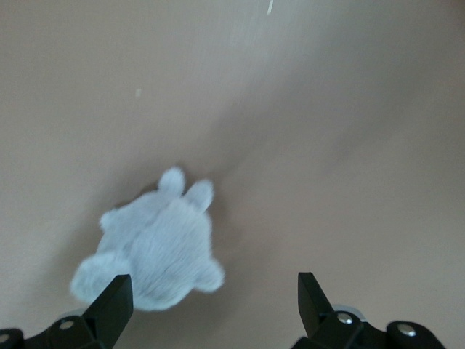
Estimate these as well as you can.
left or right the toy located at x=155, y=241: left
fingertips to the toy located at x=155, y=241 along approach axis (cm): 5.5
